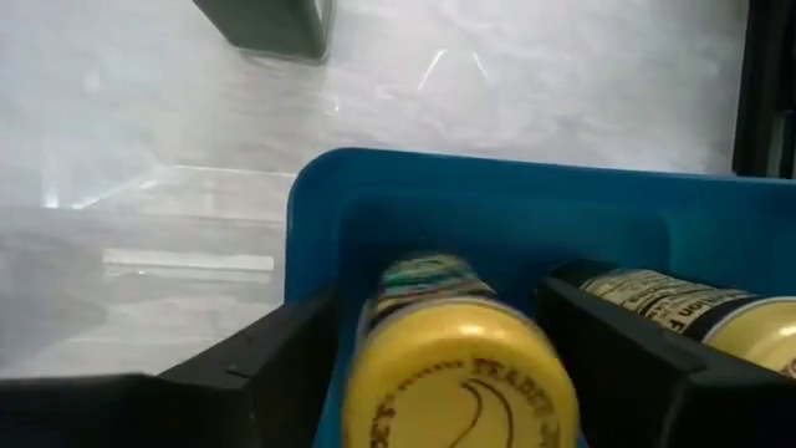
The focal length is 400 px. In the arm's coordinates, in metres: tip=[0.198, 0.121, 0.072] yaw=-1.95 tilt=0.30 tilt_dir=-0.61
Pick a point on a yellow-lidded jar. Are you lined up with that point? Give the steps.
Yellow-lidded jar: pixel (458, 373)
Going straight down, the gripper lands at: (444, 294)
Gap right in the image ≈ -0.004 m
Gap up in the image ≈ -0.003 m
Image right, in the arm's axes = (cos(yaw), sin(yaw)) = (cos(-1.95), sin(-1.95)) = (-0.370, -0.929)
Image up, in the arm's axes = (-sin(yaw), cos(yaw)) = (0.929, -0.370)
Move = gap right × image right + gap up × image up = -0.004 × (-0.370, -0.929) + (-0.003) × (0.929, -0.370) = (-0.001, 0.005) m
New position = tip + move = (0.198, 0.121) + (-0.001, 0.005) = (0.197, 0.126) m
Length of the move = √((-0.001)² + 0.005²) = 0.005 m
Lined up (within 0.02 m)? 0.005 < 0.02, so yes
